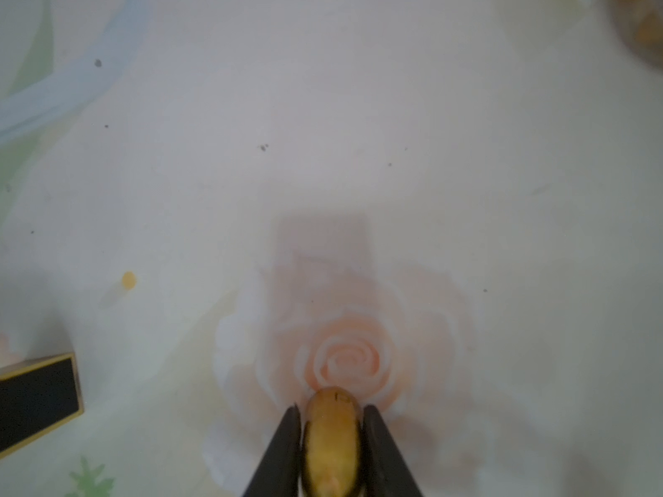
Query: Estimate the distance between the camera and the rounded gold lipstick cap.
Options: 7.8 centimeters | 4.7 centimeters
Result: 7.8 centimeters
